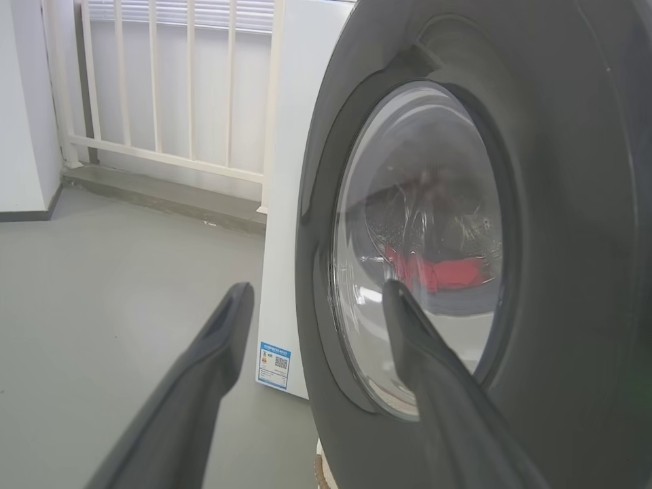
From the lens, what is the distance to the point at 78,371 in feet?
2.250

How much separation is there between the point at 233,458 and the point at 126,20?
1.454 metres

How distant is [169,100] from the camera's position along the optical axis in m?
1.281

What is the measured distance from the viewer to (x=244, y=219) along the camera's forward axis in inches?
54.73

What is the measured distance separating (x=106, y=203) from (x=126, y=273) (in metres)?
0.720

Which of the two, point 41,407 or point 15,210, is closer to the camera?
point 41,407

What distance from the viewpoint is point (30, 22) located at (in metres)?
1.099

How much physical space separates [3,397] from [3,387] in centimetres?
3.1

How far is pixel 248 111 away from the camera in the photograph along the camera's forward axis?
1230 mm

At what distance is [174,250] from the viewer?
121.1 centimetres

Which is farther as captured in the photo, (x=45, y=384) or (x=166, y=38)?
(x=166, y=38)

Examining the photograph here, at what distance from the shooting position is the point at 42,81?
4.008 ft

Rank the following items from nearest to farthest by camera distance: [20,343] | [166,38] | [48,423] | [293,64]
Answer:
[293,64], [48,423], [20,343], [166,38]

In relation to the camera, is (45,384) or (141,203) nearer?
(45,384)

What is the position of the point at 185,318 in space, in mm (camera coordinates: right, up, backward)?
(-379, -200, -889)

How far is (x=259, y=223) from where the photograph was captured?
1377 millimetres

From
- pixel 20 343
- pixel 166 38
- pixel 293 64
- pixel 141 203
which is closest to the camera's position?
pixel 293 64

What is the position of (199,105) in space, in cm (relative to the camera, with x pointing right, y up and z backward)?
(-49.1, 54.0, -126.1)

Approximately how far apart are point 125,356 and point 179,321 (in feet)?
0.521

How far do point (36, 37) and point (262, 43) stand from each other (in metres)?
0.888

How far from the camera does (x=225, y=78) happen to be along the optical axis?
118.4 centimetres

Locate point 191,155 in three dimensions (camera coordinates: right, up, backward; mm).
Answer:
(-563, 375, -1373)

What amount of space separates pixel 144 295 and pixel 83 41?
1.084m
